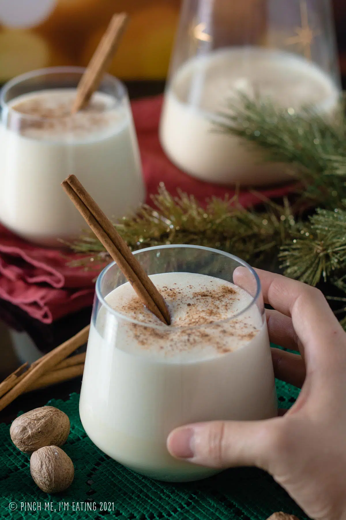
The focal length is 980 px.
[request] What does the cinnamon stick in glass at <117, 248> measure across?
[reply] Best guess: 0.3 inches.
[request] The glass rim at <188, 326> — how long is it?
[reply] Around 2.8 inches long.
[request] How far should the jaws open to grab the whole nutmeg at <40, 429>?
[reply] It's about 0.7 inches across.
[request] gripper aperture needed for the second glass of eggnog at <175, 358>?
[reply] About 3.4 inches, judging by the image.
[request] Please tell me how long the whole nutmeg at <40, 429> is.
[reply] around 1.1 inches
